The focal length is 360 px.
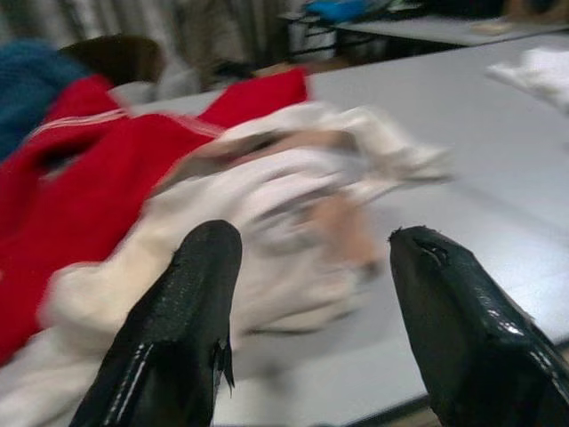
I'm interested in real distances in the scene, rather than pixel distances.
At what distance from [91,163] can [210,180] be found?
123mm

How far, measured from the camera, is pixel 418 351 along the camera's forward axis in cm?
8.2

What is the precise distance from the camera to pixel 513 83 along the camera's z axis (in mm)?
582

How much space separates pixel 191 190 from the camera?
20.8 cm

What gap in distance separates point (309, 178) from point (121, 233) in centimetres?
13.5

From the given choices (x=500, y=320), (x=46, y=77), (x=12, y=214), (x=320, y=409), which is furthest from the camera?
(x=46, y=77)

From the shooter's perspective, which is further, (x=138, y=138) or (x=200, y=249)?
(x=138, y=138)

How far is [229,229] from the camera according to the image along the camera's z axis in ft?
0.31

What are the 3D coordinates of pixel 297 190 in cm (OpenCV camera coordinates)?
(0.5, -1.2, 20.1)

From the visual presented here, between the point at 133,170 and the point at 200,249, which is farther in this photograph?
the point at 133,170

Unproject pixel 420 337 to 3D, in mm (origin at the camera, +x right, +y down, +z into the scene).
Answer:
(30, 28, 80)

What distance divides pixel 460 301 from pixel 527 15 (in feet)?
4.24

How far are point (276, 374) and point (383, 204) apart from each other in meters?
0.18

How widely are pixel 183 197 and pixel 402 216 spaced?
0.599 ft

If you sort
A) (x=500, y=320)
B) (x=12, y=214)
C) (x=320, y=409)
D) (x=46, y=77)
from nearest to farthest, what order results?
(x=500, y=320)
(x=320, y=409)
(x=12, y=214)
(x=46, y=77)

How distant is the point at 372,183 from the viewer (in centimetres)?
32.8

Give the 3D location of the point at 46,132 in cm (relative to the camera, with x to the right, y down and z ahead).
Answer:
(-20.2, -6.7, 29.8)

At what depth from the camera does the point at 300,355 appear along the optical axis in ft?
0.64

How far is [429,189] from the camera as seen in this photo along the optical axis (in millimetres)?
335

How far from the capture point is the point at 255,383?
18.4 centimetres

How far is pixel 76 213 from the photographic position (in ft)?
0.78

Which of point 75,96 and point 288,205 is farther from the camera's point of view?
point 75,96

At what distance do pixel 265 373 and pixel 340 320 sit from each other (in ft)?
0.17
